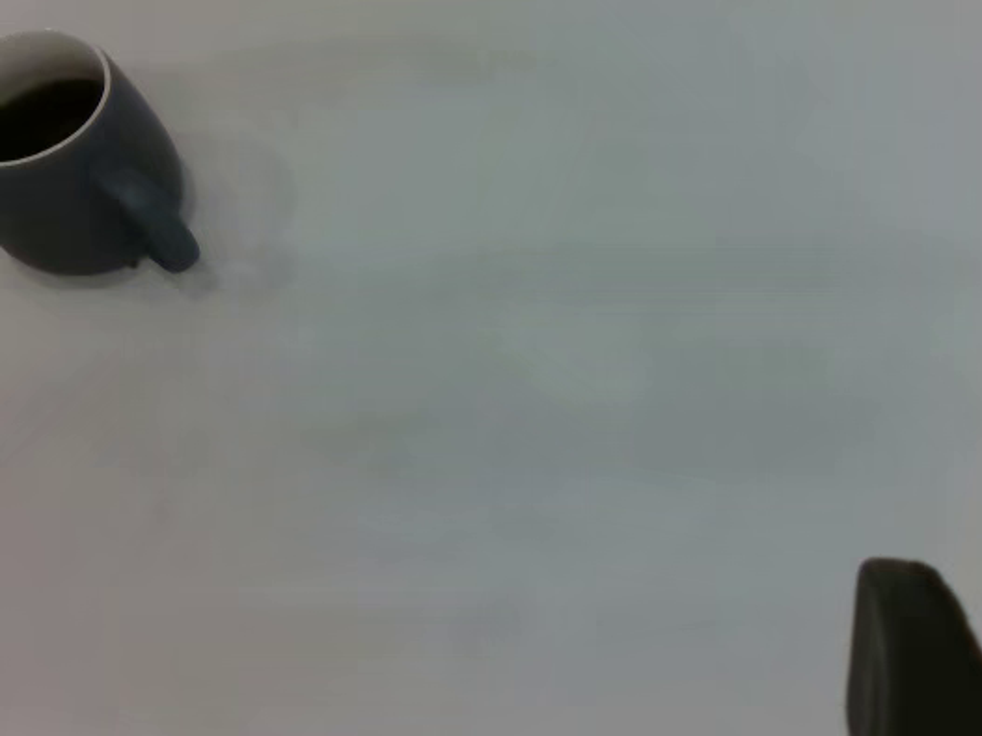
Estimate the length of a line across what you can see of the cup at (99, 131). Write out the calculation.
True size ~ 10.6 cm
Edges: (99, 51), (99, 274)
Size in the image = 274 - 51 = 223 px
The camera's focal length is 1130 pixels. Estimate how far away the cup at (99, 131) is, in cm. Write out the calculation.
Depth = focal length * true size / size in the image = 1130 * 10.6 / 223 = 53.7 cm
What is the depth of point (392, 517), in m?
0.497
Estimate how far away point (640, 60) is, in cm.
63.2
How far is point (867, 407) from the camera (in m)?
0.528
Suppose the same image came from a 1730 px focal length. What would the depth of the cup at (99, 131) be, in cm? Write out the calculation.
Depth = focal length * true size / size in the image = 1730 * 10.6 / 223 = 82.2 cm
